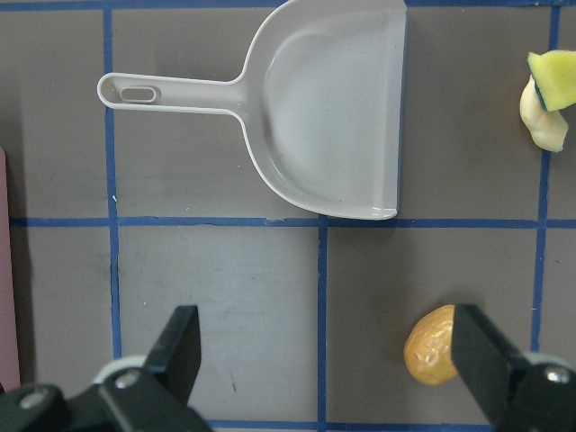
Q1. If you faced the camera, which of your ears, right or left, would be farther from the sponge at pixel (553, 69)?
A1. right

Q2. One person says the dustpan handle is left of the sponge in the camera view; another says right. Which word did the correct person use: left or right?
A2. left

